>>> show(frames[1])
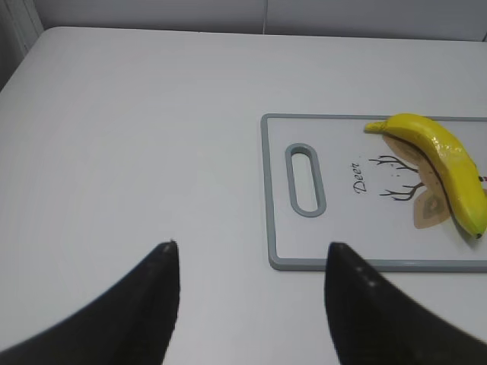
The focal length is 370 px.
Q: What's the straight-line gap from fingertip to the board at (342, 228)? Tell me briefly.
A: Around 11.8 in, I'd say.
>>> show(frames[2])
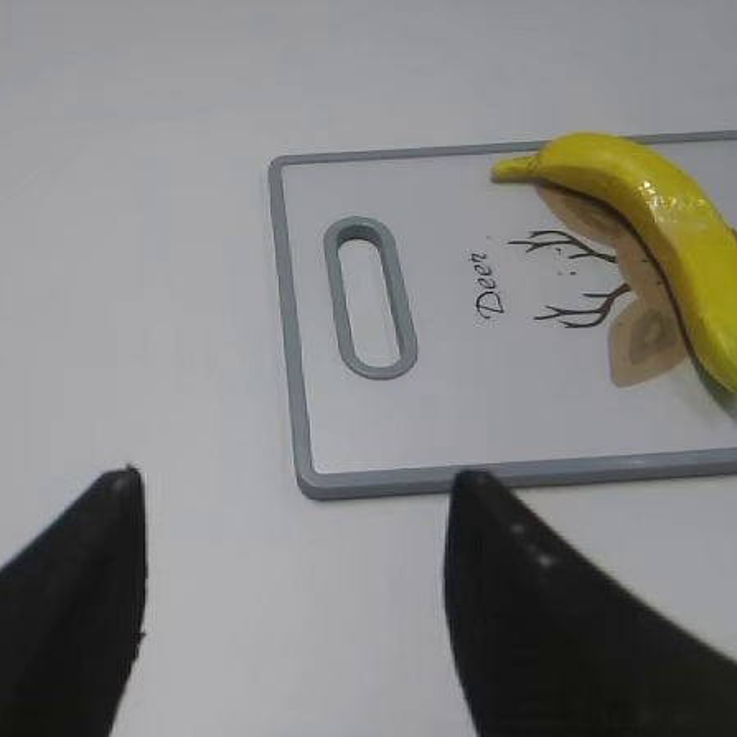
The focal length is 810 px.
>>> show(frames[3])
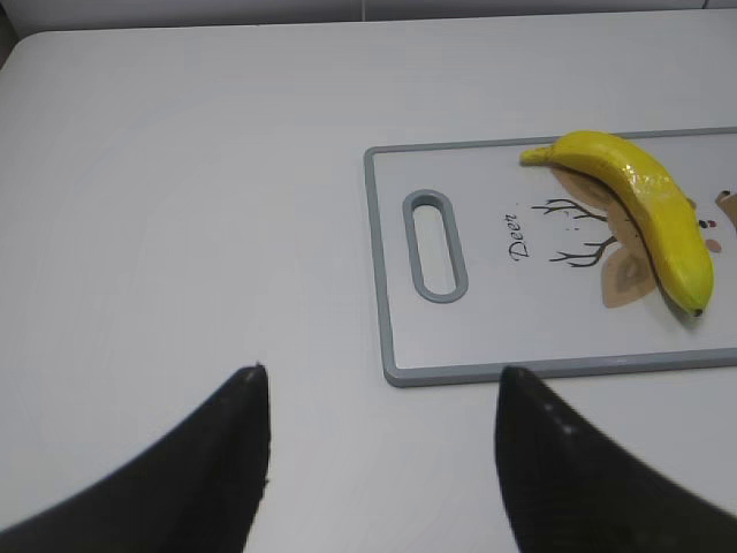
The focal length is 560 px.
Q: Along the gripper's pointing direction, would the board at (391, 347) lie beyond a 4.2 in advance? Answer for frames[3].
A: Yes.
